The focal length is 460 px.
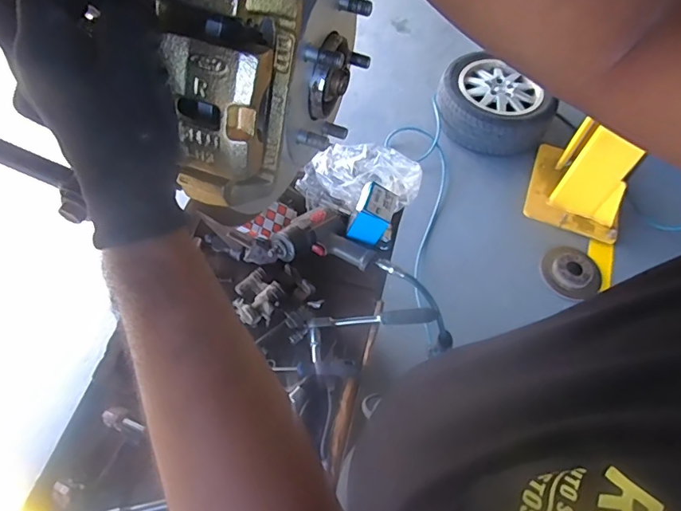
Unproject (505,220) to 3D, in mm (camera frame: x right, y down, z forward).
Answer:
(742, -158, 2096)

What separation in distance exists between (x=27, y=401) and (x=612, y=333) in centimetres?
187.9

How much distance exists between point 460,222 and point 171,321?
6.418ft

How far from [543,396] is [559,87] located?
196mm

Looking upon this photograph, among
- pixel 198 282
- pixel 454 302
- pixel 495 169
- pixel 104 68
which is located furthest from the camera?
pixel 495 169

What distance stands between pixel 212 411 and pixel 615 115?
1.011 feet

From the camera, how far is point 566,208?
6.880 feet

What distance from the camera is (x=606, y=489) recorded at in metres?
0.184

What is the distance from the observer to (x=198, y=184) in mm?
324

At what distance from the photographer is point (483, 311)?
1.940 meters

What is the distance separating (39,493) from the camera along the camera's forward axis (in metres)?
0.690

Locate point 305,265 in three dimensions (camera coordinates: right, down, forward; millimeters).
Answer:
(-73, 21, 927)

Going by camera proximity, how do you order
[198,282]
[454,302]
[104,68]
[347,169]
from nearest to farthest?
[104,68], [198,282], [347,169], [454,302]

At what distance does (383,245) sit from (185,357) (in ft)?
2.559

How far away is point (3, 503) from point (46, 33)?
167.3 cm

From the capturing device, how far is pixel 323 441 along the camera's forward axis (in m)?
0.776

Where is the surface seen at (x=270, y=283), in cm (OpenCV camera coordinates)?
(-14.1, 5.6, 91.1)

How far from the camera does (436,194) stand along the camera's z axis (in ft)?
6.968

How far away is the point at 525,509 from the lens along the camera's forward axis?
0.209 metres

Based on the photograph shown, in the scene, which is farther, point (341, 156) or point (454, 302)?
point (454, 302)

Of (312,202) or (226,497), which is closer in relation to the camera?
(226,497)

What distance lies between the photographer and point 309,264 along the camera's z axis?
0.927 meters

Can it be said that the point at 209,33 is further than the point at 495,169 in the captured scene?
No
